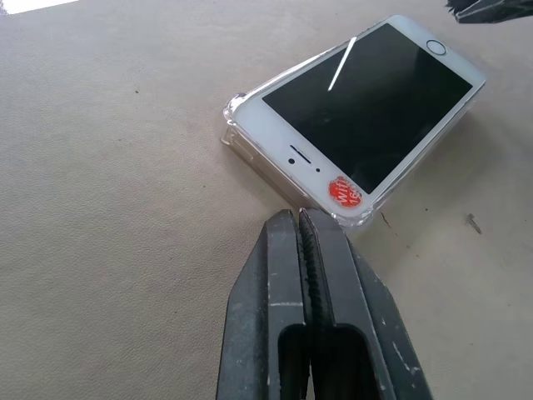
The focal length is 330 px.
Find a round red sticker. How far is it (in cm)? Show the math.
Position in the image: (345, 192)
Edge pixels: (330, 181), (357, 206)
Span in the image = sqrt((357 - 330)^2 + (206 - 181)^2) = 37 px
Actual span: about 1.2 cm
Distance = focal length * actual span / span in the image = 330 * 1.2 / 37 = 10.7 cm
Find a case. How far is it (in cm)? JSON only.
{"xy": [366, 218], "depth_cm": 10.9}
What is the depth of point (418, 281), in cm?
11.1
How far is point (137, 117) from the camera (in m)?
0.113
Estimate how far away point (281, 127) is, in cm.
11.6
